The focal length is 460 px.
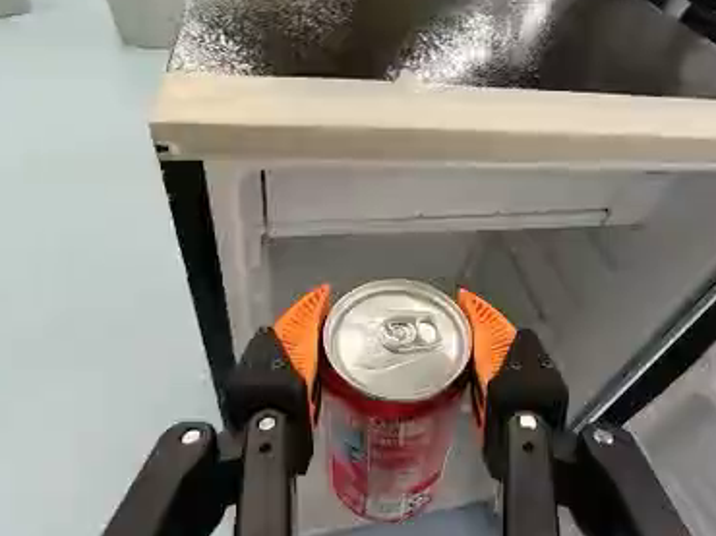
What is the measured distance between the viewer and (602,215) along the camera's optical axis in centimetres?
42.9

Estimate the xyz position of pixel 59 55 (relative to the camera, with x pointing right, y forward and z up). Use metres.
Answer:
(-1.130, 1.803, 0.812)

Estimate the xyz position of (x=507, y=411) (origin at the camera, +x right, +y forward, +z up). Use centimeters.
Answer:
(4.3, 13.3, -4.1)

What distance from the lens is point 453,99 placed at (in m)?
0.263

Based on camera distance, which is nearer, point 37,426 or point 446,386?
point 446,386

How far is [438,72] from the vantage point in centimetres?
28.7

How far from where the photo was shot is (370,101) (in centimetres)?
25.3

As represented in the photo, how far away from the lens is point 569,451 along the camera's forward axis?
0.122 m

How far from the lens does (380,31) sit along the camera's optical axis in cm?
32.3

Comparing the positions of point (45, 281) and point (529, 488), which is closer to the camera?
point (529, 488)

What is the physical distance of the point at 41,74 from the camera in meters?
1.697

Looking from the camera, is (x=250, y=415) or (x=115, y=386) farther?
(x=115, y=386)

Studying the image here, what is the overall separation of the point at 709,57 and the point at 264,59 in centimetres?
38.2

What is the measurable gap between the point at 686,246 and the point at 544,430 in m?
0.384

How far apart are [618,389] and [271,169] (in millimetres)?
457

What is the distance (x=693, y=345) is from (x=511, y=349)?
38.2cm

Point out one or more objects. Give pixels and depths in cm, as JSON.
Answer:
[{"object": "red can", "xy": [395, 416], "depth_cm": 16.0}]

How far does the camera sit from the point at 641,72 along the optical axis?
12.85 inches
